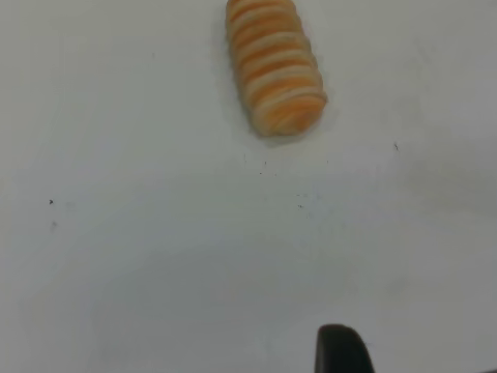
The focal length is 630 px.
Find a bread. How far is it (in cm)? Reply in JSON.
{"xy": [280, 83], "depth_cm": 49.1}
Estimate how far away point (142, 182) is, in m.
0.50
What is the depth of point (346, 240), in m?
0.47
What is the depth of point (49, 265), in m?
0.47
